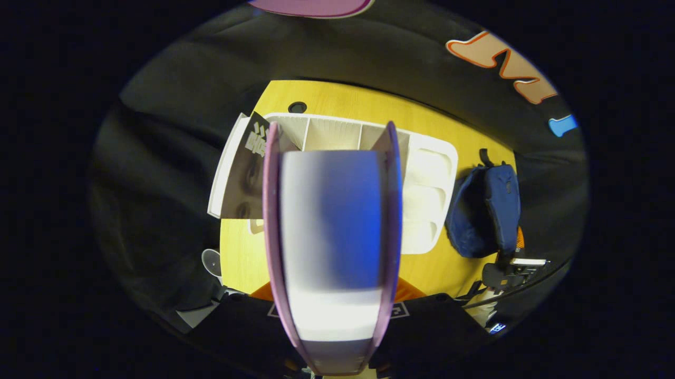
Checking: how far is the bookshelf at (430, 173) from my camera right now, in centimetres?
26.0 centimetres

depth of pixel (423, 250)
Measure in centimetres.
27.6 centimetres

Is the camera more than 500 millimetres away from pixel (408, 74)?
nope

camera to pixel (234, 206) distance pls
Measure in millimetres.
188 millimetres

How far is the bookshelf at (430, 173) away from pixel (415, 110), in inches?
13.8 inches

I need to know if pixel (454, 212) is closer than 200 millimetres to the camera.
nope

